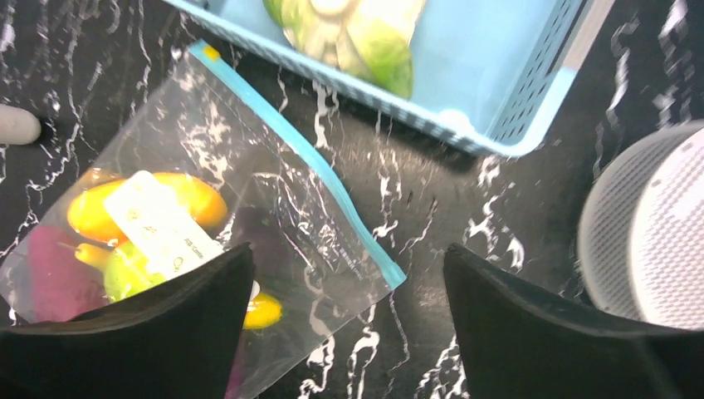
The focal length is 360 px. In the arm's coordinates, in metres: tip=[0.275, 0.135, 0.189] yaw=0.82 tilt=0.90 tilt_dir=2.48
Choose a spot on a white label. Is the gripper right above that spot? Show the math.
White label: at (158, 225)
Spot straight below the gripper: (370, 228)
Gap right in the picture ≈ -0.143 m
Gap up in the picture ≈ 0.006 m
Picture right, in the arm's axes = (cos(yaw), sin(yaw)) = (cos(0.82), sin(0.82)) = (0.682, 0.731)
Picture up, in the arm's axes = (-sin(yaw), cos(yaw)) = (-0.731, 0.682)
Move = gap right × picture right + gap up × picture up = -0.143 × (0.682, 0.731) + 0.006 × (-0.731, 0.682) = (-0.102, -0.100) m
Goal = tip + move = (0.275, 0.135) + (-0.102, -0.100) = (0.173, 0.035) m
Distance to move = √((-0.102)² + (-0.100)²) = 0.143 m
Lined up (within 0.02 m)? 0.143 ≥ 0.02, so no
